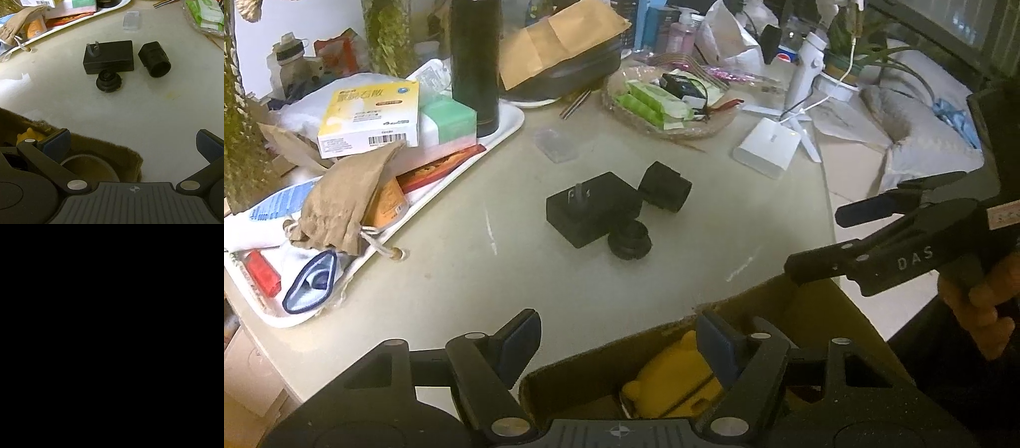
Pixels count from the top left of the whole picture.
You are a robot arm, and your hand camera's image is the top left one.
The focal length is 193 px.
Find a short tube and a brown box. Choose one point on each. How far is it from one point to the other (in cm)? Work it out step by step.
Short tube: pixel (154, 59), depth ≈ 29.7 cm
Brown box: pixel (90, 144), depth ≈ 18.5 cm
Difference in the image plane ≈ 12.5 cm
Depth difference = 29.7 - 18.5 = 11.2 cm
Total distance = √(difference in the image plane² + depth difference²) = √(12.5² + 11.2²) = 16.8 cm
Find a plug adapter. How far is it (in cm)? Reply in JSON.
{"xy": [108, 56], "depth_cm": 32.1}
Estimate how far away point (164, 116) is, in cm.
27.6
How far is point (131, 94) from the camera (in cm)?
30.4
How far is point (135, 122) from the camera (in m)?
0.274
